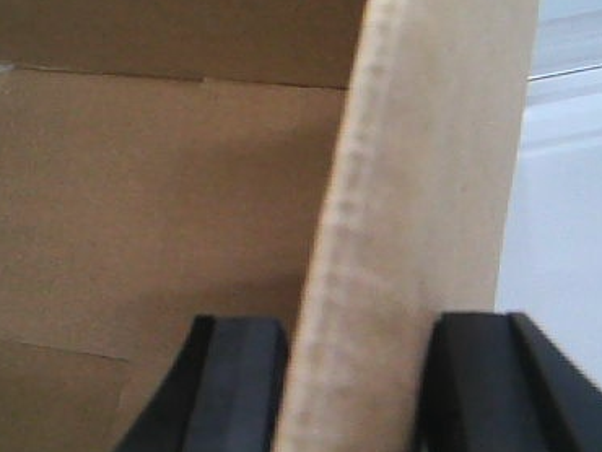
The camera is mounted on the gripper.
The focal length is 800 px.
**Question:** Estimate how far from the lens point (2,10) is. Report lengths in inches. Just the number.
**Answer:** 14.1

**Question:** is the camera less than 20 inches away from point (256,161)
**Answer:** yes

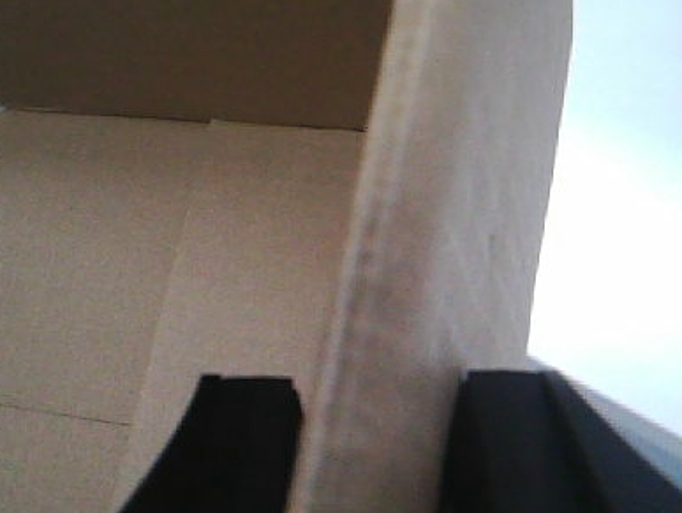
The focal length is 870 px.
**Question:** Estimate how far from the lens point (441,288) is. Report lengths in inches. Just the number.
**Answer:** 3.8

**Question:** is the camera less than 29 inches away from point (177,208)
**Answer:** yes

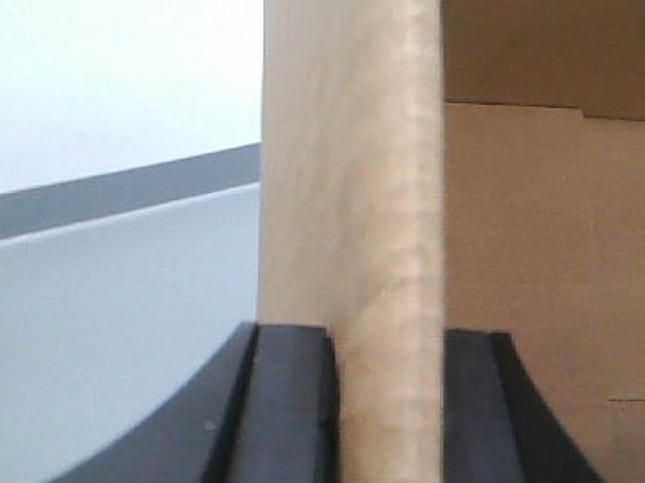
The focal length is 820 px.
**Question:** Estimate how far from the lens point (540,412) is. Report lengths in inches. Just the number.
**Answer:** 3.7

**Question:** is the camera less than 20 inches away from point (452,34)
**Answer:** yes

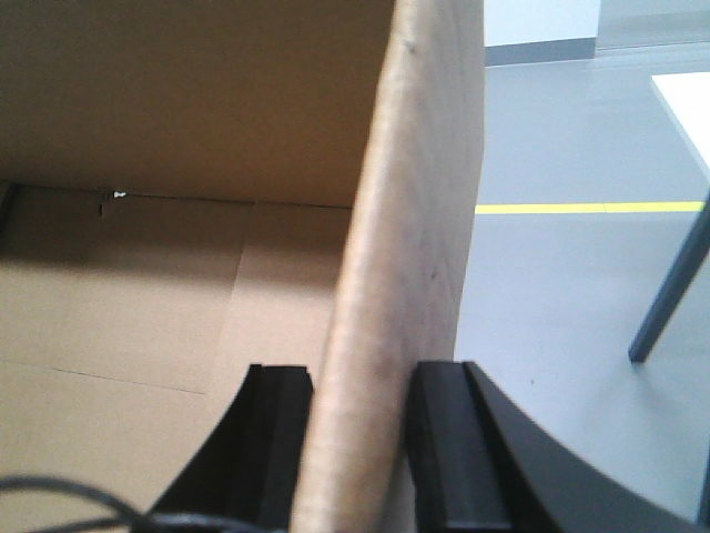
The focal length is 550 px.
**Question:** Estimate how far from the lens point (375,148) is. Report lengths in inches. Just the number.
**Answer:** 3.9

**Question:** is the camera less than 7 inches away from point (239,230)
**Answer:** no

